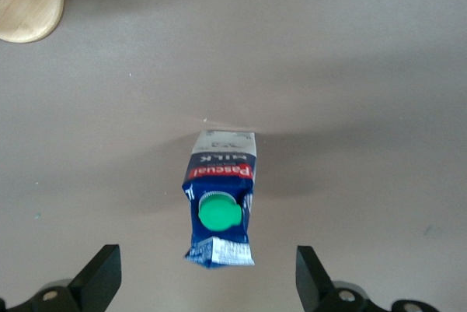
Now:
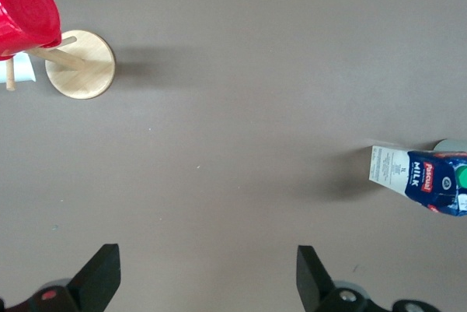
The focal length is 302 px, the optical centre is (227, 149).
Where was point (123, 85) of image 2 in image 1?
[81, 13]
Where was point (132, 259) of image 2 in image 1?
[138, 244]
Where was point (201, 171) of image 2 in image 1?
[210, 125]
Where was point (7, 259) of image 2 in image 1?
out of view
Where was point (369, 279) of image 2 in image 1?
[446, 242]
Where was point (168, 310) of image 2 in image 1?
[191, 296]
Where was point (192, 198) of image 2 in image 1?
hidden
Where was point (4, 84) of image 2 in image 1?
out of view
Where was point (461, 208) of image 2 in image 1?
out of view
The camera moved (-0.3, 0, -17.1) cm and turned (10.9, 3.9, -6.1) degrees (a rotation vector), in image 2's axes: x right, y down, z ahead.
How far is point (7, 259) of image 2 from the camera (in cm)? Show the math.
Same point in image 1: out of view, so can't triangulate
Depth by eye ≈ 60.6 cm
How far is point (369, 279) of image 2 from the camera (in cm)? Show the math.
Same point in image 1: (446, 242)
Lens distortion: small
Without the rotation = (446, 242) rotated by (-10.9, -3.9, 6.1) degrees = (419, 327)
Shift in x = 419 − 369 = 50 px
Pixels from centre = 419 − 227 = 192 px
Depth = (focal length × move right − pixels from centre × move ahead) ÷ shift = (302 × (-0.3) − 192 × (-17.1)) ÷ 50 = (-90.6 − (-3283.2)) ÷ 50 = 3192.6 ÷ 50 = 63.9 cm
